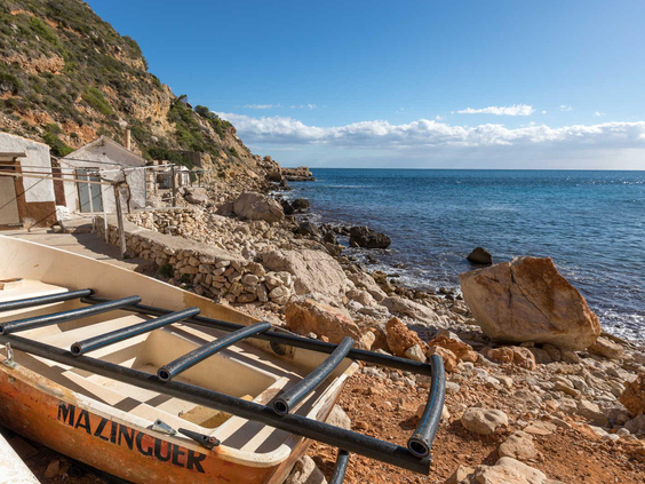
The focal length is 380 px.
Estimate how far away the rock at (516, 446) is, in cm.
331.2
